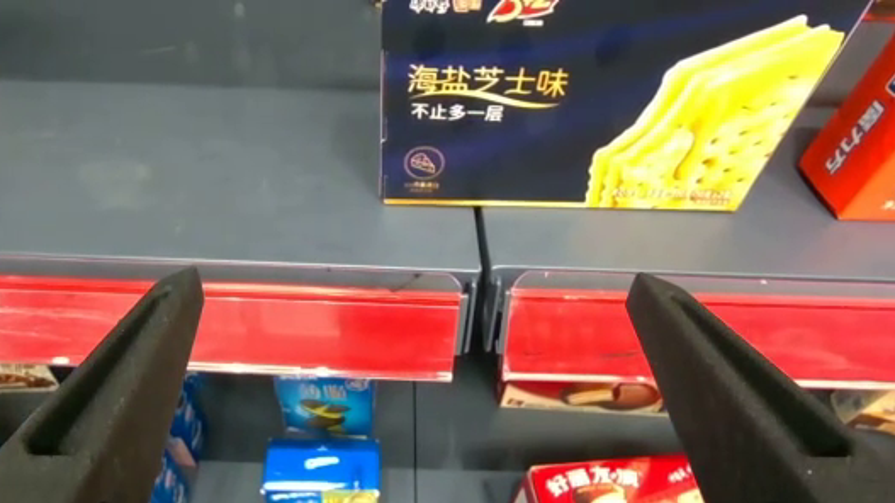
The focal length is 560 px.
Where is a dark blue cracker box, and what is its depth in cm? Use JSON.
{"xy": [605, 102], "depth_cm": 21.2}
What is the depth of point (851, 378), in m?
0.232
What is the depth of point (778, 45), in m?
0.193
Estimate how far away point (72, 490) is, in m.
0.071
